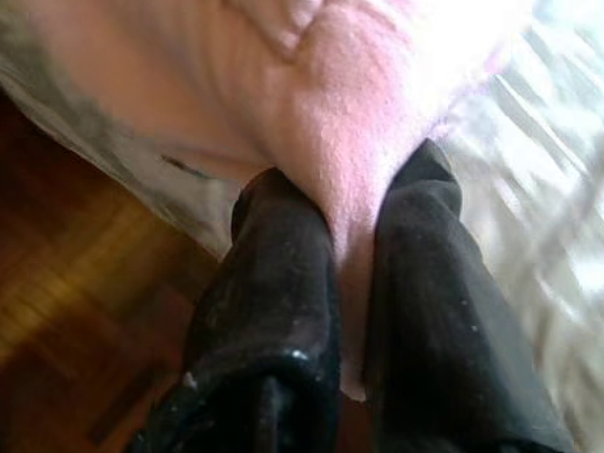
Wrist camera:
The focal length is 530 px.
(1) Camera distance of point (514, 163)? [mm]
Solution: The distance between the lens and point (514, 163) is 265 millimeters.
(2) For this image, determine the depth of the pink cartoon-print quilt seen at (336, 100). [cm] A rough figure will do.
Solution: The range from the camera to the pink cartoon-print quilt seen at (336, 100) is 7 centimeters.
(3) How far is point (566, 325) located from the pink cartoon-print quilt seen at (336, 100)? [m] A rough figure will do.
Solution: As the crow flies, point (566, 325) to the pink cartoon-print quilt seen at (336, 100) is 0.25 meters.
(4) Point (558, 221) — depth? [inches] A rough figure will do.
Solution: The camera is separated from point (558, 221) by 11 inches.
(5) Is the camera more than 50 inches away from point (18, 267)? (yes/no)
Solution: No
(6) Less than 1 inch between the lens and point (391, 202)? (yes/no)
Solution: No
